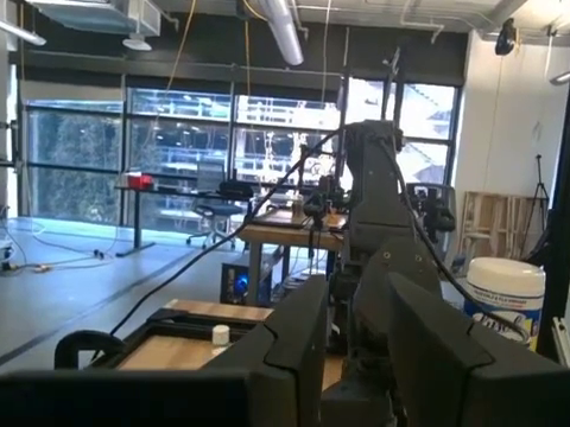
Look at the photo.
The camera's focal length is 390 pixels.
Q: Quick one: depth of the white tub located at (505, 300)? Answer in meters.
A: 0.51m
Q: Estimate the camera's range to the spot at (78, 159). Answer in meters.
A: 5.21m
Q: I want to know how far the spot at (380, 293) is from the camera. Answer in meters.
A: 0.27m
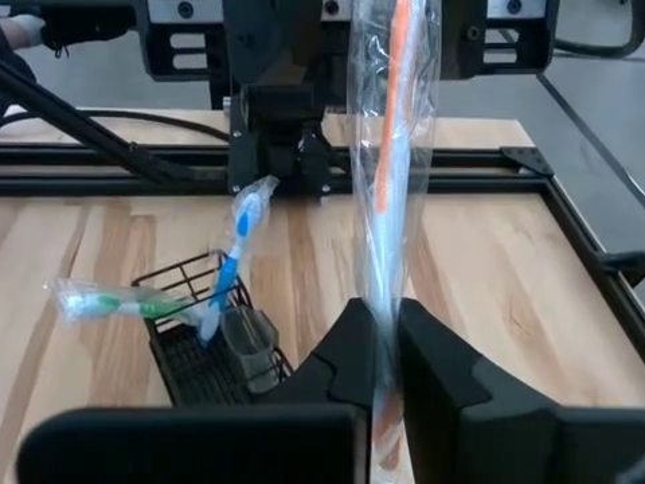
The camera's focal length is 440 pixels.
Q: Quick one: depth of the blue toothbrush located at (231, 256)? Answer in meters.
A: 0.32m
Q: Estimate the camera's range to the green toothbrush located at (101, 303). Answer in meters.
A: 0.25m
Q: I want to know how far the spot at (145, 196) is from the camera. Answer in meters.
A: 0.53m
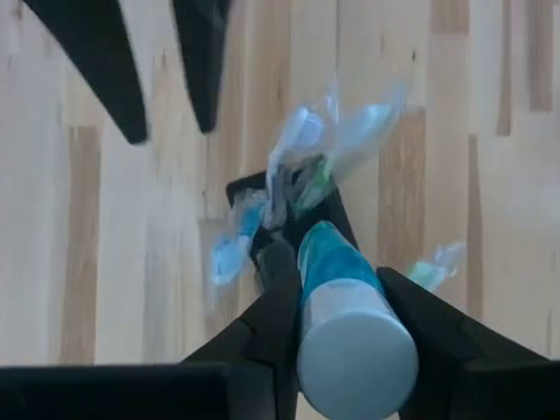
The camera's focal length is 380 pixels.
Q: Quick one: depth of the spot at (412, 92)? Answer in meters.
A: 0.36m
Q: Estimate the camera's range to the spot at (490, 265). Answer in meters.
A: 0.36m
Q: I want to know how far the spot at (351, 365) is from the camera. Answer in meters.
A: 0.07m
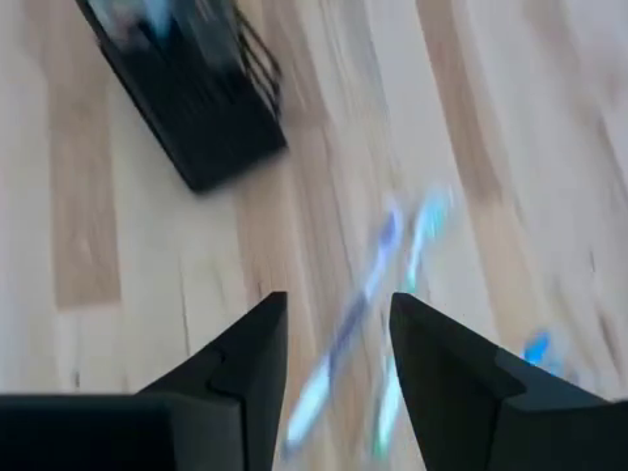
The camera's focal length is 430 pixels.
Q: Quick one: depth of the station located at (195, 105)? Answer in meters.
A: 0.32m
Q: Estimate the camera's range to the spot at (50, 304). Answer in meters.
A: 0.29m
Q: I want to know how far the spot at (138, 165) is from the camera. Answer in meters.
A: 0.32m
